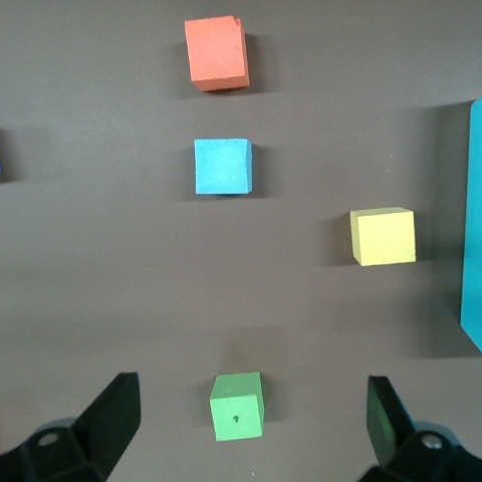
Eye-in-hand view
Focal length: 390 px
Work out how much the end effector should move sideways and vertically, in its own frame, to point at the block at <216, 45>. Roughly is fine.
left by 6 cm, up by 24 cm
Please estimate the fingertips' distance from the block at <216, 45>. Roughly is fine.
38 cm
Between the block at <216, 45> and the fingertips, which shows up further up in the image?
the block at <216, 45>
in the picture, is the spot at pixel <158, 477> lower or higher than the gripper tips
lower
